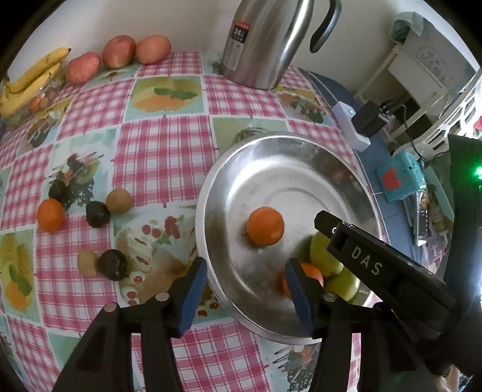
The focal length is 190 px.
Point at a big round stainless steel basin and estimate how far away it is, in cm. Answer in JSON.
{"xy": [288, 173], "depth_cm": 22.3}
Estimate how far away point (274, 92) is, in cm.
29.0
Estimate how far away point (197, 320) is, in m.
0.144
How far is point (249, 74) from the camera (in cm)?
25.3
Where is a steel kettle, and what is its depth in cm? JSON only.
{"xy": [260, 57], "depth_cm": 22.1}
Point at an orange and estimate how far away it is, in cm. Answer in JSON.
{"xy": [265, 225], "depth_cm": 16.2}
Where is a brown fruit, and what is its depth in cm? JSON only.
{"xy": [119, 199], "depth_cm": 14.0}
